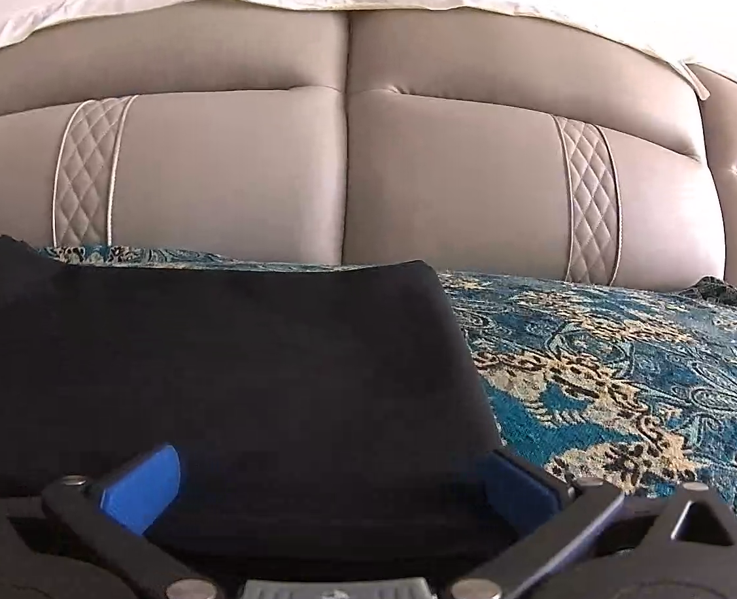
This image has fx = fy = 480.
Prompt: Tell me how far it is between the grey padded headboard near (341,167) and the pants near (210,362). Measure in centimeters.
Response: approx 47.1 cm

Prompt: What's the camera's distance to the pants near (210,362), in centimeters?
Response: Looks like 19.1 cm.

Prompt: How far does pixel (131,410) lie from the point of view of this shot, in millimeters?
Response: I'd say 158 mm.

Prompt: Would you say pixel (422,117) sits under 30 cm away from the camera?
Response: No.

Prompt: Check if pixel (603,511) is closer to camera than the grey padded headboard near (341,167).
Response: Yes.

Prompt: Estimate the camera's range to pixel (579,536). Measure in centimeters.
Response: 6.8 cm or so.

